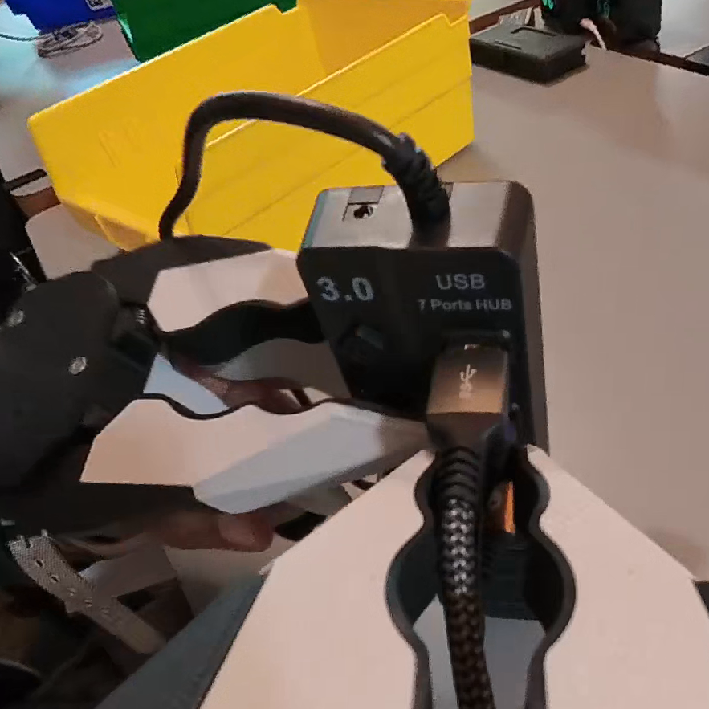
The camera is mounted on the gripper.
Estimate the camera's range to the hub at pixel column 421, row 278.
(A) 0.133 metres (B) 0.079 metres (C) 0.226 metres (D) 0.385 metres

A

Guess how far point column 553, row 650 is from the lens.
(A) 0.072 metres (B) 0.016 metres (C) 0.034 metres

A

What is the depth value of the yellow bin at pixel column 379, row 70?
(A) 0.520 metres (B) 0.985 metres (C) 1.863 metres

A

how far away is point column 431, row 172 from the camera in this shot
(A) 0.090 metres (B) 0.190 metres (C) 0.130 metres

C

